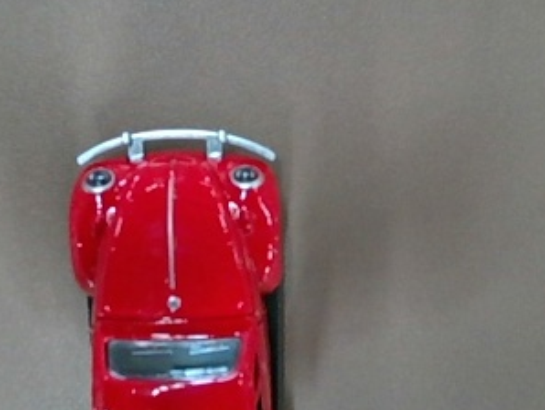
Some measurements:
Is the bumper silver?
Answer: Yes, the bumper is silver.
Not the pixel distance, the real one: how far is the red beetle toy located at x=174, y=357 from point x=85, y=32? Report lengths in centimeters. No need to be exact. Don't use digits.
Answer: eight centimetres
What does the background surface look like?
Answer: It is a plain, grayish-brown surface.
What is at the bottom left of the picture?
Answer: It is a red toy car seen from above.
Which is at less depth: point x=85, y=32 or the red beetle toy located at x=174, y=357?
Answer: the red beetle toy located at x=174, y=357
